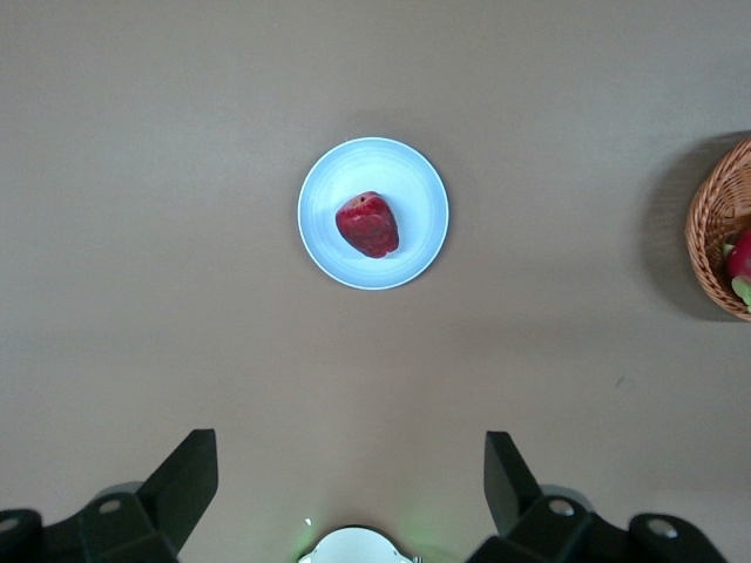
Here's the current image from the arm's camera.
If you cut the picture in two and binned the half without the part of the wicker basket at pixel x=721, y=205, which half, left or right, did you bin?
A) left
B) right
A
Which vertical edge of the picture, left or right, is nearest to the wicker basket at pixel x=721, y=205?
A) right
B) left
A
